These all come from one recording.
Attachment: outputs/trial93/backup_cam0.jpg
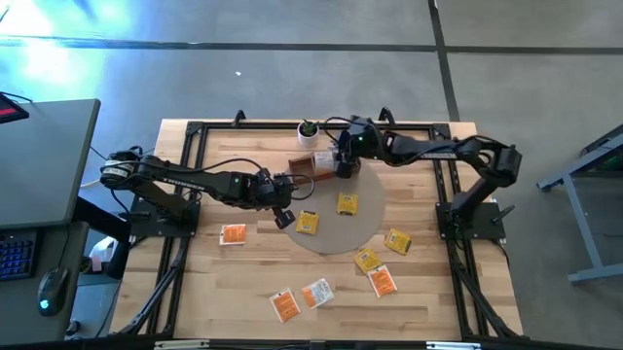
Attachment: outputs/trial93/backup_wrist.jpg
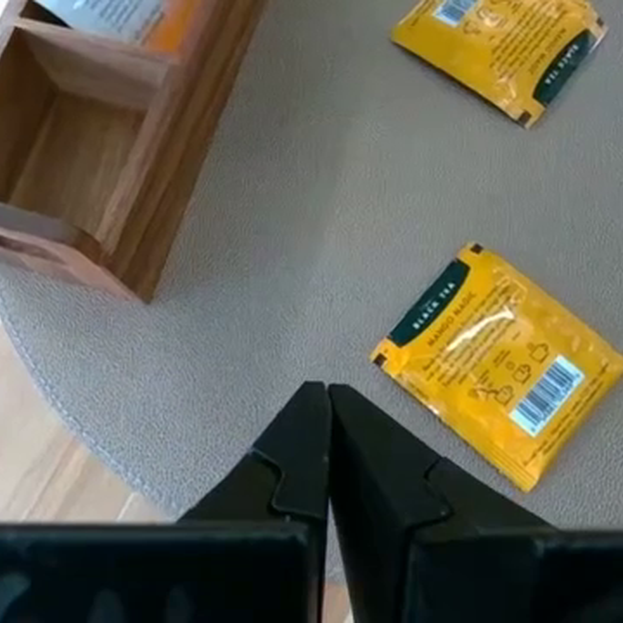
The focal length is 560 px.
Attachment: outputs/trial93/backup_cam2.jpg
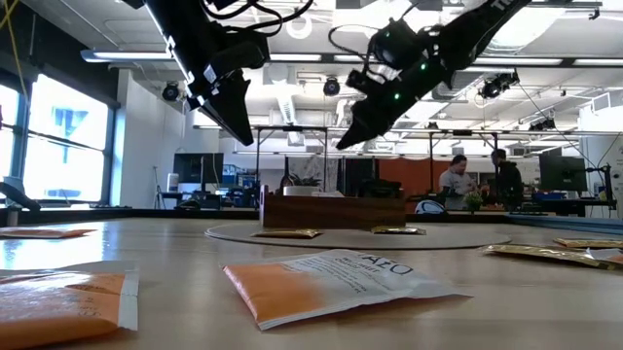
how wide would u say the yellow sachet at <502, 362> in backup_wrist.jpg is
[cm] 7.6 cm
